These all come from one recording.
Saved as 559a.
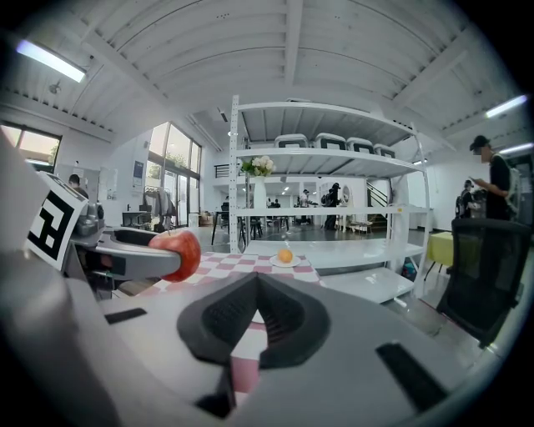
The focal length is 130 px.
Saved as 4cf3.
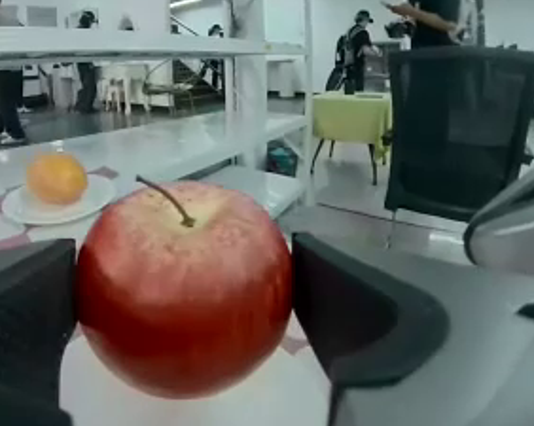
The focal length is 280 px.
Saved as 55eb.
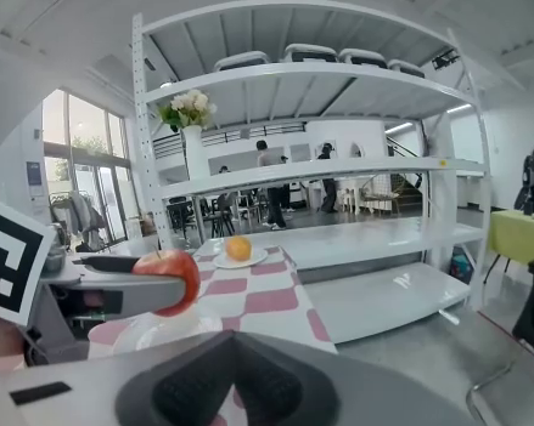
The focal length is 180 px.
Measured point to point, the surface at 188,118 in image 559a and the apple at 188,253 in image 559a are 575.2 cm apart.
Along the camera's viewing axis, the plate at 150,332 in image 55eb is 19.1 cm out.
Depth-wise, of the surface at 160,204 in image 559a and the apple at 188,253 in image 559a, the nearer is the apple at 188,253 in image 559a.
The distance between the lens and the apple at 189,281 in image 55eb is 17.1 cm.
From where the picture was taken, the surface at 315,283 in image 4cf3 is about 9.1 cm away.
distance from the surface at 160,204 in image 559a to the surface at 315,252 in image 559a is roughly 408.7 cm
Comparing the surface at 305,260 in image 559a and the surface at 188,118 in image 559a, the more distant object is the surface at 188,118 in image 559a.
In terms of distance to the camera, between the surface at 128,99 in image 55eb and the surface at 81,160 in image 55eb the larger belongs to the surface at 128,99 in image 55eb.
